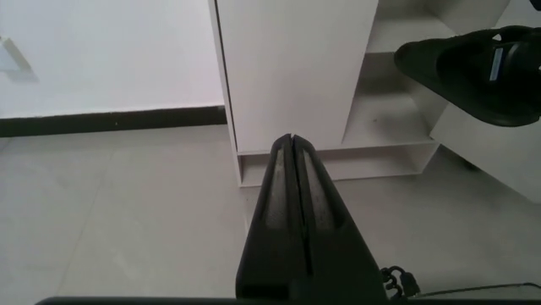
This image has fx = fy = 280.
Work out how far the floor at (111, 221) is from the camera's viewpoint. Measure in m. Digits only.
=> 0.597
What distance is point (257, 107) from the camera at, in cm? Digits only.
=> 47.3
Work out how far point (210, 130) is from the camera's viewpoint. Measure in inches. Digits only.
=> 30.2
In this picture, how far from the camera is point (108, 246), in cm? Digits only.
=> 56.2
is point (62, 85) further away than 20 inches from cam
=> yes
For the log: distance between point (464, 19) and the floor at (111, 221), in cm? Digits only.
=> 78.3
